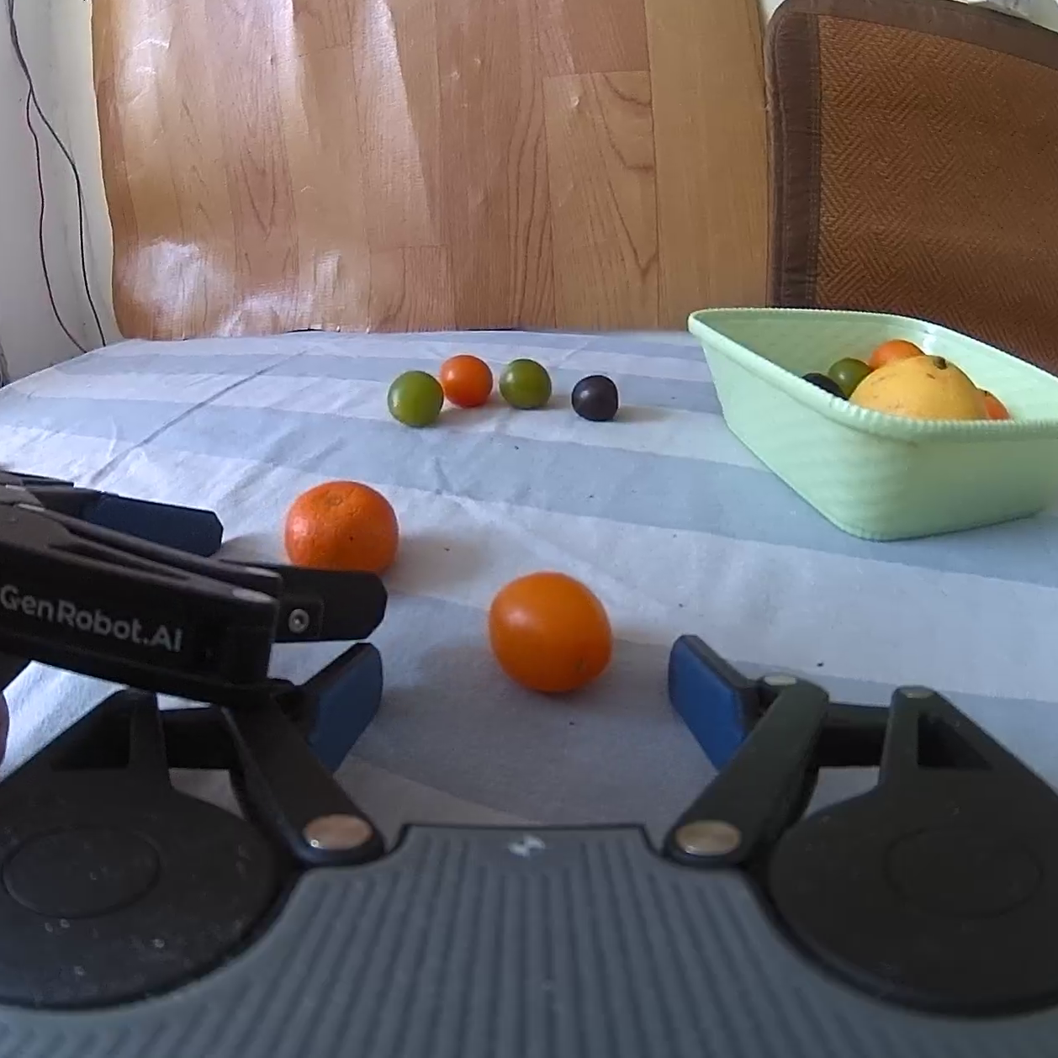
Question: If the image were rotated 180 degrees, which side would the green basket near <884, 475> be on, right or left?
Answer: Left.

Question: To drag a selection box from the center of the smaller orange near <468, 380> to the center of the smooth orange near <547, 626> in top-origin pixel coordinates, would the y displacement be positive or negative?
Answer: Positive.

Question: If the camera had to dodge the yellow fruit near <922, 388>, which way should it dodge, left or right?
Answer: Left.

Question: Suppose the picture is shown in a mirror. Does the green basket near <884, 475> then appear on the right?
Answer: No.

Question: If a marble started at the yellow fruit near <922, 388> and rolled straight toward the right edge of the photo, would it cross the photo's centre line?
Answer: No.

